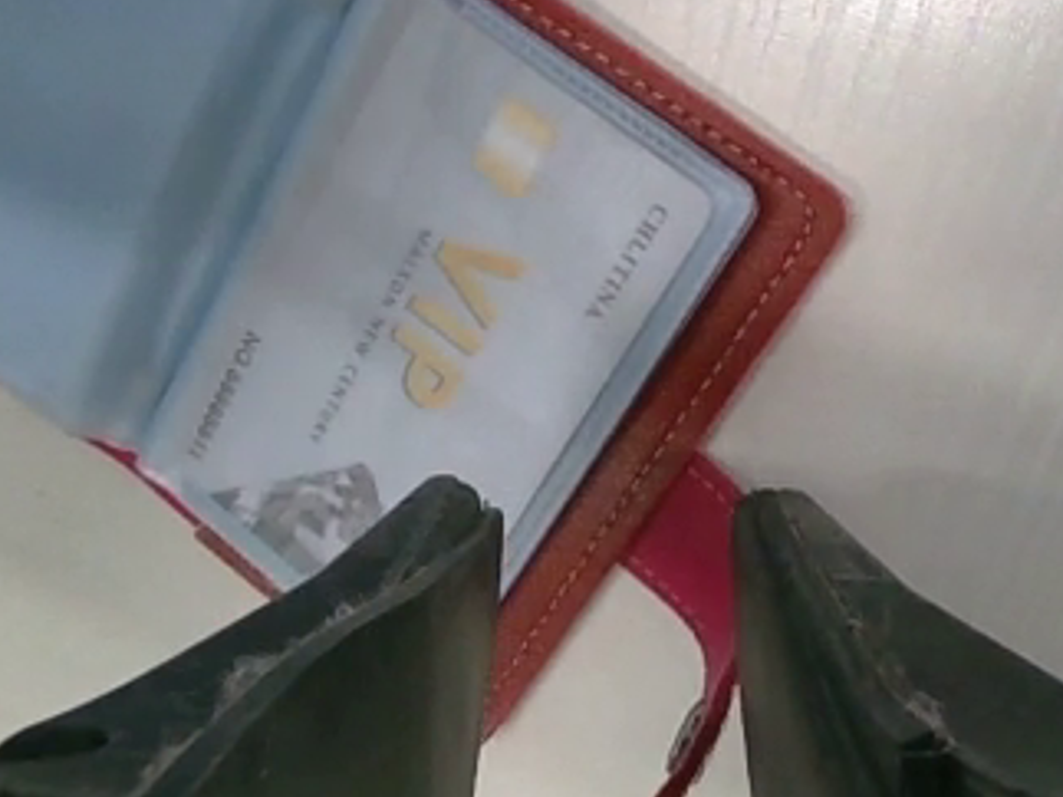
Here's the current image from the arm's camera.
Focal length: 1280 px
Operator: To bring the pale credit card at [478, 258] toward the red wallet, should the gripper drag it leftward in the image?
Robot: No.
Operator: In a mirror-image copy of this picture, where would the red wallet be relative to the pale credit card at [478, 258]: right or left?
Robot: Left.
